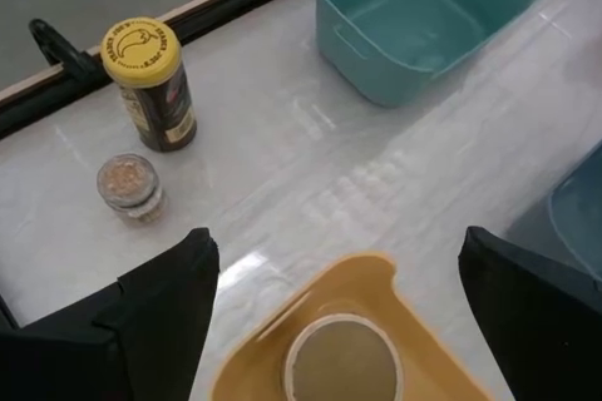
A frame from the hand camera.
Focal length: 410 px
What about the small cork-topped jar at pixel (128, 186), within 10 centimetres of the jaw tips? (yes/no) No
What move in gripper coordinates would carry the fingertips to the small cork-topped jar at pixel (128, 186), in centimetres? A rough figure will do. Left: 13 centimetres, then down: 5 centimetres, then forward: 17 centimetres
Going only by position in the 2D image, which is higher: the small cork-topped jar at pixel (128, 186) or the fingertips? The small cork-topped jar at pixel (128, 186)
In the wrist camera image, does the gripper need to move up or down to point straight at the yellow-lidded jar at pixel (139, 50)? Up
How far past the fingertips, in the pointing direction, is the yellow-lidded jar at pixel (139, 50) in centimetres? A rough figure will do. 18 centimetres
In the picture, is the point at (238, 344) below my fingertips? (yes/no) Yes
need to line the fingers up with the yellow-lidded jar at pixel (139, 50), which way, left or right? Left
